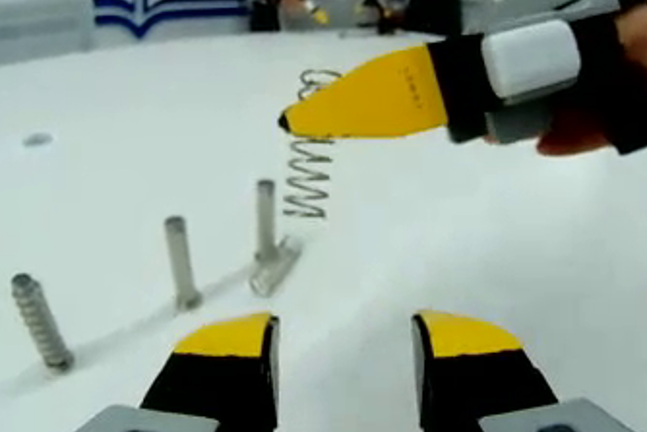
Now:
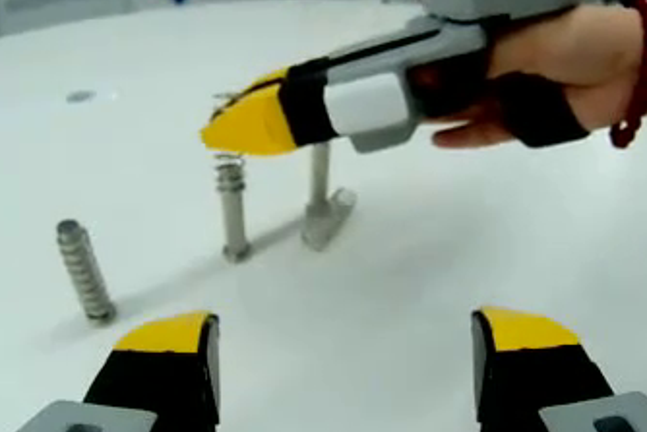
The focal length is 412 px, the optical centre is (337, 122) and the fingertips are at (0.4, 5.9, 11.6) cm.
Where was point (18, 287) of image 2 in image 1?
out of view
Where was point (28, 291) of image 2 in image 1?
out of view
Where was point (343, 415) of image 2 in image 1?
out of view
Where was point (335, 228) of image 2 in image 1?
[283, 275]
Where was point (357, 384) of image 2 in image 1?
[307, 421]
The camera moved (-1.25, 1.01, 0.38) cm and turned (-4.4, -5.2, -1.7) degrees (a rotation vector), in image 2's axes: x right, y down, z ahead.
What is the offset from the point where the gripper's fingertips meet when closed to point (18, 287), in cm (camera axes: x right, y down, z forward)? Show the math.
In image 1: out of view, so can't triangulate
Depth by eye: about 16.6 cm
Right of the camera: about -18.0 cm
Down from the camera: about 9.4 cm
From the fingertips = (right, down, depth) - fingertips = (-18.0, 9.4, 16.6) - (0.4, 5.9, 11.6) = (-18.4, 3.5, 5.0) cm
Between the fingers? no
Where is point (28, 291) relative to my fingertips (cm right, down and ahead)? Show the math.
In image 1: out of view, so can't triangulate
Depth by eye: about 16.6 cm
Right of the camera: about -17.2 cm
Down from the camera: about 9.4 cm
From the fingertips = (right, down, depth) - fingertips = (-17.2, 9.4, 16.6) - (0.4, 5.9, 11.6) = (-17.6, 3.5, 5.0) cm
Between the fingers? no
